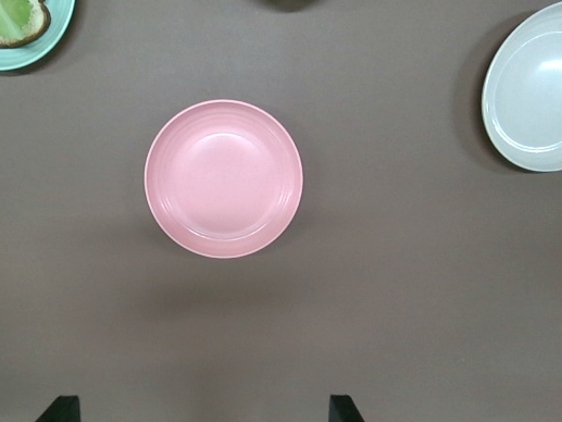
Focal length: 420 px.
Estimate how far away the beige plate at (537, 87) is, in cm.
48.6
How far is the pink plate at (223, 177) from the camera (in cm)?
52.4
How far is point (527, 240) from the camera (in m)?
0.583
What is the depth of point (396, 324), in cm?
61.4
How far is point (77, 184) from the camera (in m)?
0.546
